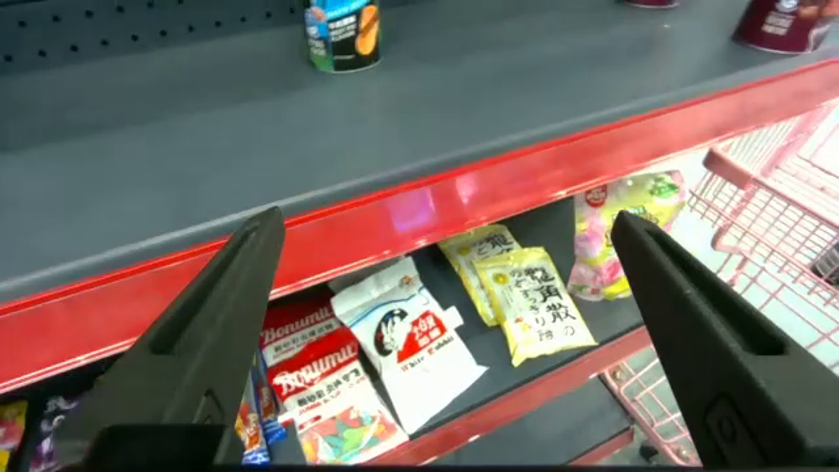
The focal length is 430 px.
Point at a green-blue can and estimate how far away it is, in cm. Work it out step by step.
Pixel: (344, 32)
Edges: (306, 36), (379, 36)
Size in pixels = 379 - 306 = 73 px
Actual size ≈ 6.1 cm
Distance from the camera = focal length * actual size / size in pixels = 430 * 6.1 / 73 = 35.9 cm
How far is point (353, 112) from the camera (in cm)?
31.1
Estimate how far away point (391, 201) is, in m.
0.249
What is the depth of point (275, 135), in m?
0.294
